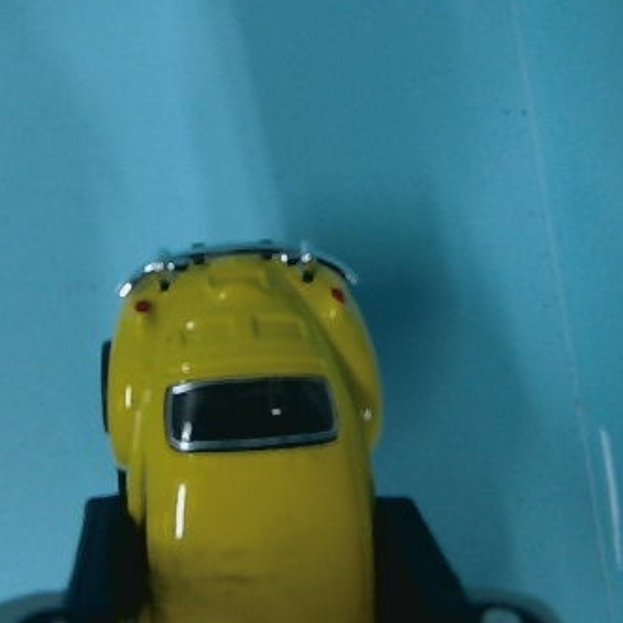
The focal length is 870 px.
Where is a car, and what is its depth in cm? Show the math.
Pixel: (243, 387)
Opposite edges: (117, 464), (370, 464)
Apparent size = 370 − 117 = 253 px
Actual size ≈ 4.1 cm
Distance = focal length × actual size ÷ apparent size = 870 × 4.1 ÷ 253 = 14.1 cm
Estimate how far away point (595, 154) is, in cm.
19.5
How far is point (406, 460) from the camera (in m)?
0.216
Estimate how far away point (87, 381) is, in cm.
20.4
